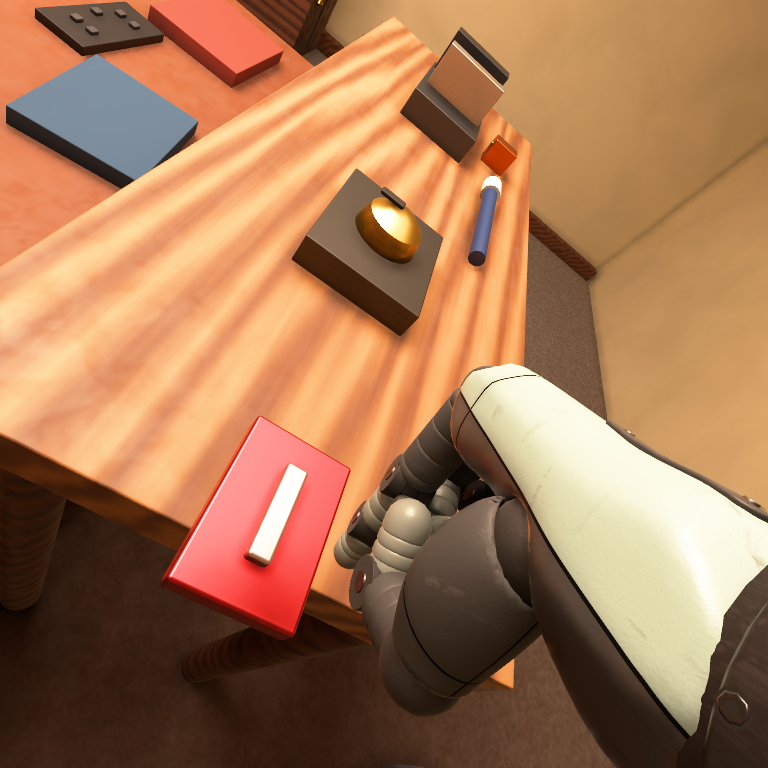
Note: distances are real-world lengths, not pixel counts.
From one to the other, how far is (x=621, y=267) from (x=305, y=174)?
10.468 ft

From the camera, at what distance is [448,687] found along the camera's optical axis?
0.337 ft

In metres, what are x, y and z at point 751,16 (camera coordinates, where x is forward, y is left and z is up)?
(2.336, -1.852, 1.852)

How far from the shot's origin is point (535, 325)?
2576 millimetres

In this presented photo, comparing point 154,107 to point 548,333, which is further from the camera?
point 548,333

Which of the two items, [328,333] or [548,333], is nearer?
[328,333]

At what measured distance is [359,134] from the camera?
0.70 m

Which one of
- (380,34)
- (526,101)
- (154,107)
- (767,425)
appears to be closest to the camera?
(154,107)

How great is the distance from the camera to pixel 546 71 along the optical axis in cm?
268.2

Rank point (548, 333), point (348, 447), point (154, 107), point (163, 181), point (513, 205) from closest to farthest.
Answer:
point (348, 447) < point (163, 181) < point (154, 107) < point (513, 205) < point (548, 333)

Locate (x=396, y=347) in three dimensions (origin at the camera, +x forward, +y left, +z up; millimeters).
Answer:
(494, -13, 39)

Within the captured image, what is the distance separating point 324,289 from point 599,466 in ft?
1.37

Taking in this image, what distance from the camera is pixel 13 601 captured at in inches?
29.90

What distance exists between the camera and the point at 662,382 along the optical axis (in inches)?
91.10

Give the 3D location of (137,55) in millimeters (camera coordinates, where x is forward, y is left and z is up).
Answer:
(895, 476, 635)

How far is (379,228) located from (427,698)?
44.8cm

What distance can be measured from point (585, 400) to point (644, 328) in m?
0.61

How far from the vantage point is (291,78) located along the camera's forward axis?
120.5 cm

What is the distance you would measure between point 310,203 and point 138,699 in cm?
92.7

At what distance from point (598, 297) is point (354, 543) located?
345.9 centimetres

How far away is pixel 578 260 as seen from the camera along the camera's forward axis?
333.8cm

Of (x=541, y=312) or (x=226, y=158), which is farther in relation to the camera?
(x=541, y=312)

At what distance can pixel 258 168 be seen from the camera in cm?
51.6
